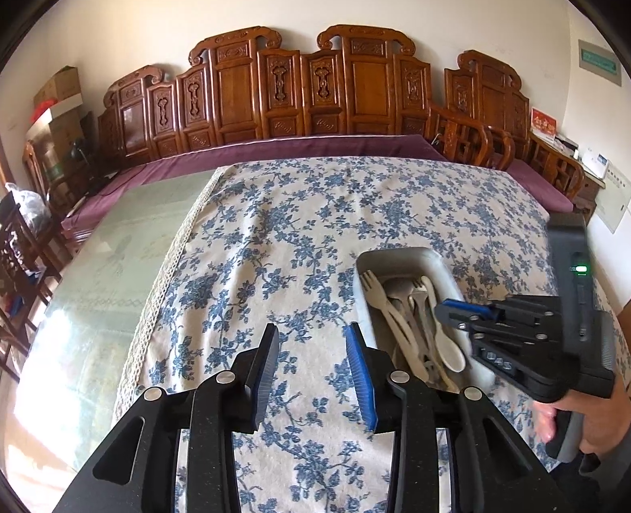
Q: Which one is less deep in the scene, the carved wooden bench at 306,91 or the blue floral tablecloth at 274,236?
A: Closer: the blue floral tablecloth
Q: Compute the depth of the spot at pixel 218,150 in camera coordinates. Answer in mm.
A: I'd say 1134 millimeters.
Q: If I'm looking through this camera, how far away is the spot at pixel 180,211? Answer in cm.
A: Estimated at 51.2 centimeters.
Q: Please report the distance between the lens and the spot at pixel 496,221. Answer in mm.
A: Maybe 452 millimeters.
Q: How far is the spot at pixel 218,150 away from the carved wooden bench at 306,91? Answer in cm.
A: Close to 54.6 centimeters.
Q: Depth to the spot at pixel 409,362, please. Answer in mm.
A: Roughly 242 millimeters from the viewpoint.
